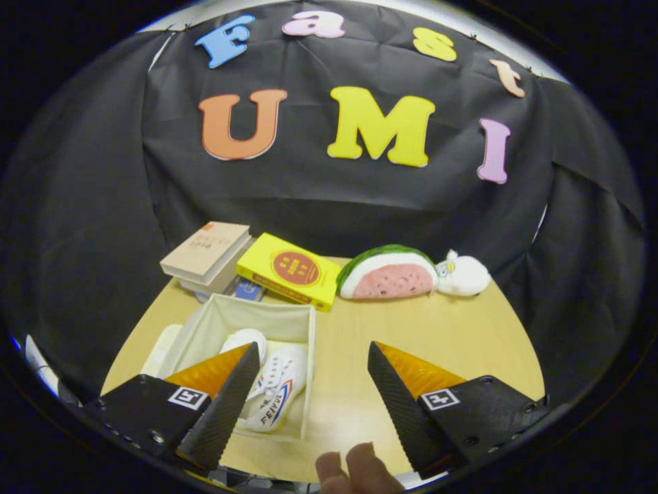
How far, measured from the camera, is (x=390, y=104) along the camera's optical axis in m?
0.550

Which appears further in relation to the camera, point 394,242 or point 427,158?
point 394,242

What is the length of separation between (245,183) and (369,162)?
42.6 centimetres

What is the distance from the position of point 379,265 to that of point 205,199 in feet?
2.177

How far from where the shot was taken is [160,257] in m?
0.769

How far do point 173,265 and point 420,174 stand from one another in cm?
80.5

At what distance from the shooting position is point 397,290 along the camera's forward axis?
571mm

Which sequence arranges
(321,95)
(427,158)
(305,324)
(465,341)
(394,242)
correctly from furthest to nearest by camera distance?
1. (394,242)
2. (427,158)
3. (321,95)
4. (465,341)
5. (305,324)

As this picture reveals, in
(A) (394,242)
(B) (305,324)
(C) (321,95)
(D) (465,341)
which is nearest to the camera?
(B) (305,324)

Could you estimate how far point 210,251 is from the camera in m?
0.514

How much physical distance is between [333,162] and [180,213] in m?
0.636

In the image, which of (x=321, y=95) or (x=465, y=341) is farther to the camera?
(x=321, y=95)

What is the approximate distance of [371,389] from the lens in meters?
0.337

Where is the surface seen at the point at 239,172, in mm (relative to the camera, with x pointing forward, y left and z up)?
(679, 306, 297)

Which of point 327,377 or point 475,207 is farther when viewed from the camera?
point 475,207

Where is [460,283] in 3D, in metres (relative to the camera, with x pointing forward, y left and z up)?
(0.562, -0.390, -0.121)

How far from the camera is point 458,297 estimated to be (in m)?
0.604

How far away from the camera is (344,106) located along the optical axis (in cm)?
56.6

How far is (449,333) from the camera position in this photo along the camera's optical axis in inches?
18.36

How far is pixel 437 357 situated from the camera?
399mm

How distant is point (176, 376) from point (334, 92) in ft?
2.641

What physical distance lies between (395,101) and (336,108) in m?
0.201

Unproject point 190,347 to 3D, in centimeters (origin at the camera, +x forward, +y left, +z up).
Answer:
(26.5, 22.0, -18.3)
